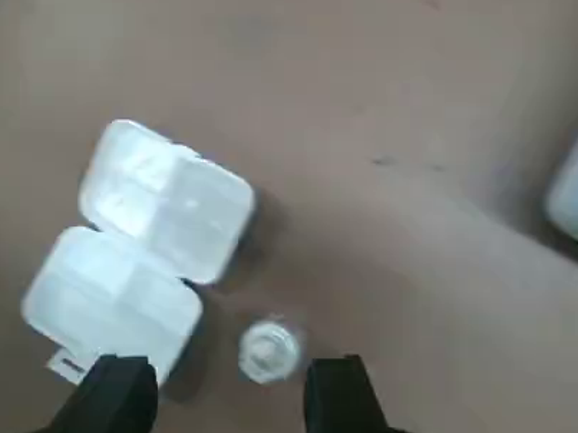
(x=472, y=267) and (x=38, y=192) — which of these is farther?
(x=38, y=192)

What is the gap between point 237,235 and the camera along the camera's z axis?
345mm

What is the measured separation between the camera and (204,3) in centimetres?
36.9

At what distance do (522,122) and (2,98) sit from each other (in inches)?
14.02

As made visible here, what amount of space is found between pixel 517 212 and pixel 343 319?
0.405ft

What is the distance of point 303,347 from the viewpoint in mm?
359

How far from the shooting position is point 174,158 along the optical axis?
13.68 inches

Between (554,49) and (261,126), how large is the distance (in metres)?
0.183

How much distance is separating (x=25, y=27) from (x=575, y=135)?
0.377m

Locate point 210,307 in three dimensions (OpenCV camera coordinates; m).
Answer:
(-0.053, 0.060, 0.369)

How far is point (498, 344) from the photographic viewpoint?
340mm

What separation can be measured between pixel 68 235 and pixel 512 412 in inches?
11.89

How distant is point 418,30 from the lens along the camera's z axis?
0.347 meters

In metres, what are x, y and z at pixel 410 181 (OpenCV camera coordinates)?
(0.075, -0.022, 0.348)

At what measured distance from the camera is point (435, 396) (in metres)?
0.346

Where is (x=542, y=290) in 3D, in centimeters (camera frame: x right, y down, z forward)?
(15.0, 4.4, 33.6)

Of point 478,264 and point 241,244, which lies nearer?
point 478,264

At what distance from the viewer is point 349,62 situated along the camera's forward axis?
35.4cm

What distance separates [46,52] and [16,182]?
9.7 centimetres

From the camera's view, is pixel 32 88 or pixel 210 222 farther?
pixel 32 88

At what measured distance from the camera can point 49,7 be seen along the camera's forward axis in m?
0.388
